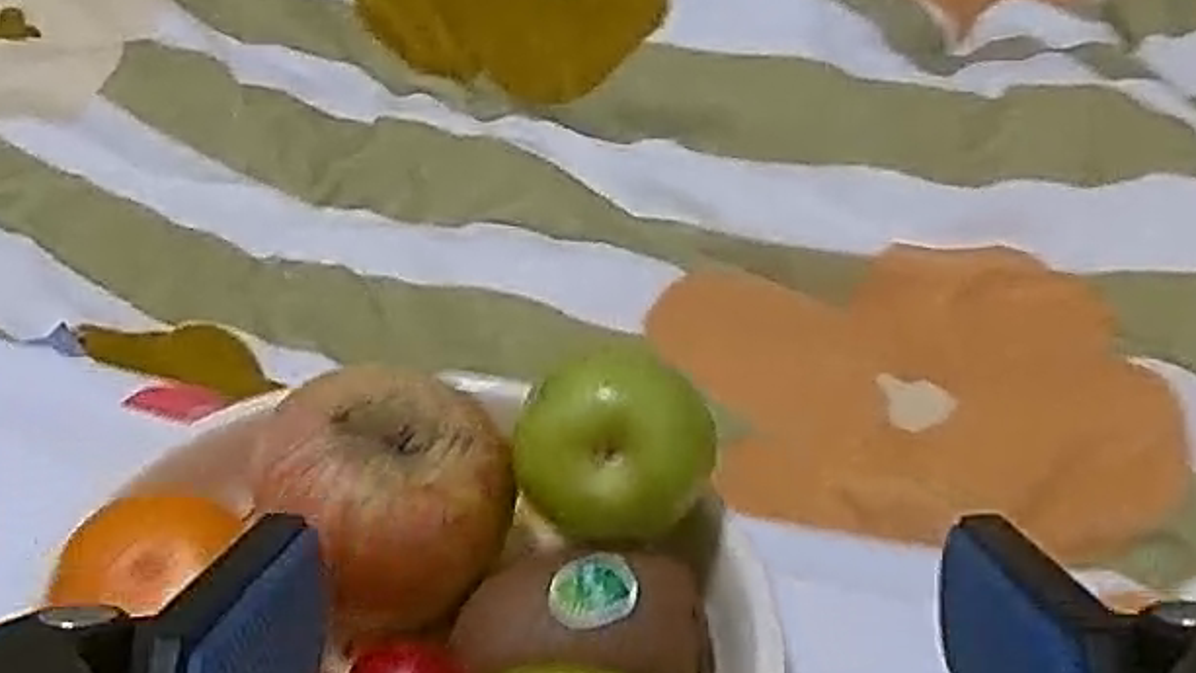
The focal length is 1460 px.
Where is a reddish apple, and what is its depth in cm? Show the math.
Position in the image: (387, 465)
Opposite edges: (315, 379), (463, 594)
Span in pixels = √((463 − 315)² + (594 − 379)²) = 261 px
Physical span ≈ 6.9 cm
Depth = focal length × physical span ÷ span in pixels = 1460 × 6.9 ÷ 261 = 38.6 cm
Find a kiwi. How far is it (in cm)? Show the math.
Position in the image: (560, 605)
Opposite edges: (459, 611), (706, 630)
Span in pixels = √((706 − 459)² + (630 − 611)²) = 248 px
Physical span ≈ 6.2 cm
Depth = focal length × physical span ÷ span in pixels = 1460 × 6.2 ÷ 248 = 36.5 cm
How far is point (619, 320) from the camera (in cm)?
75.9
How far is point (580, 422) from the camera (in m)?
0.37
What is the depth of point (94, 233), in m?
0.85
